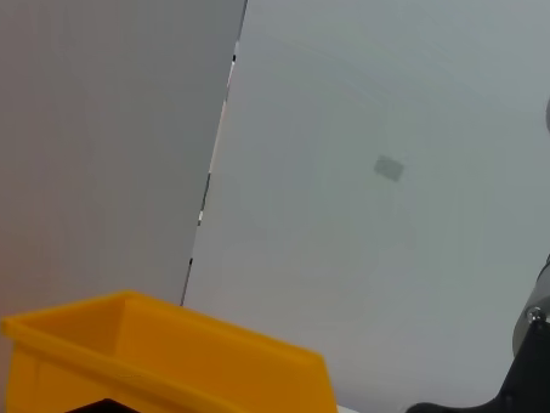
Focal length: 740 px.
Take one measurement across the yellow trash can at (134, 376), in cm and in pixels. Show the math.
Real span: about 22.0 cm
Endpoints: (10, 376), (327, 376)
Span in the image = 327 - 10 = 317 px
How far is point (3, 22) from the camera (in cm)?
49.5
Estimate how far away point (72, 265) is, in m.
0.629
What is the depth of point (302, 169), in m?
0.816
